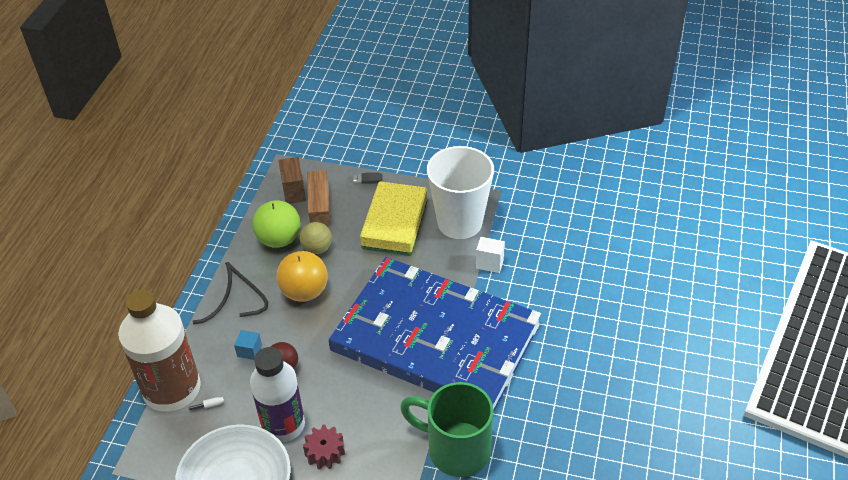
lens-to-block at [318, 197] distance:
1.38 metres.
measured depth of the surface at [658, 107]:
1.48 metres.
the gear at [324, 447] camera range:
1.12 metres.
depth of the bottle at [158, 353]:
1.10 metres.
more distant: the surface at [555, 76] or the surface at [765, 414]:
The surface at [555, 76].
